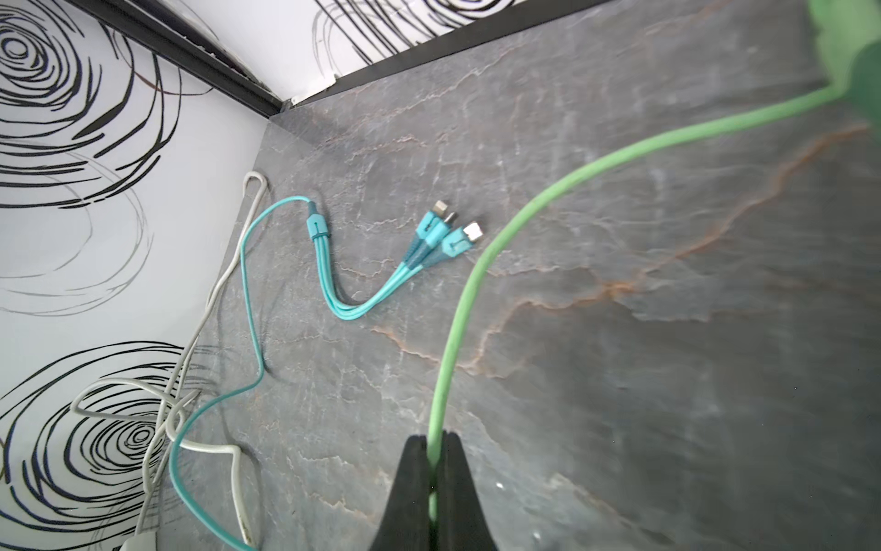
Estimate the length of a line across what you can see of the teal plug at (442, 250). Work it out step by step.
Physical size ≈ 3.7 cm
Edge pixels: (421, 263), (480, 229)
Size in the image = √((480 − 421)² + (263 − 229)²) = 68 px
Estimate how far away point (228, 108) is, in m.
0.48
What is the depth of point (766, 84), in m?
0.10
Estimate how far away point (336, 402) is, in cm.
20.3
